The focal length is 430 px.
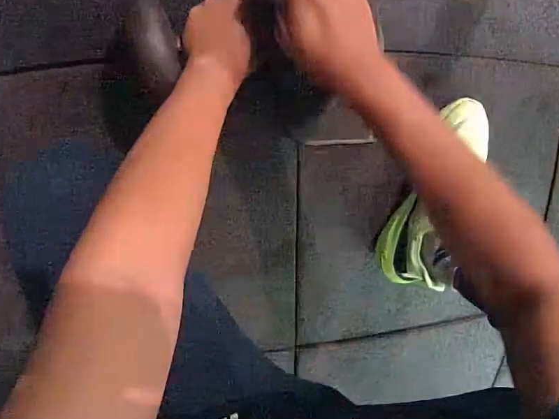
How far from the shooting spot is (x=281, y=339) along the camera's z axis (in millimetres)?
723

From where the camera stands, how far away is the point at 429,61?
58.4 cm

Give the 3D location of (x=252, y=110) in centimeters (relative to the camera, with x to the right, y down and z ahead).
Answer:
(-3.8, -13.6, 58.9)

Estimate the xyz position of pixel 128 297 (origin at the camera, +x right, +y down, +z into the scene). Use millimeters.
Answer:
(-86, 51, 232)

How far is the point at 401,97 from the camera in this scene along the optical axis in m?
0.343

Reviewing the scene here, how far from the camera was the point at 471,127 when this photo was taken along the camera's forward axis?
569 mm

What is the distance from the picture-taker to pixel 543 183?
696mm

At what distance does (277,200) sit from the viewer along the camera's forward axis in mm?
634

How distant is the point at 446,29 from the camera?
1.850 feet

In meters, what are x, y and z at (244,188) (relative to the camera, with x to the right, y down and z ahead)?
(-0.050, -0.031, 0.619)

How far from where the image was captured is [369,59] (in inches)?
13.76

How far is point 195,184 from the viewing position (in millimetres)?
330
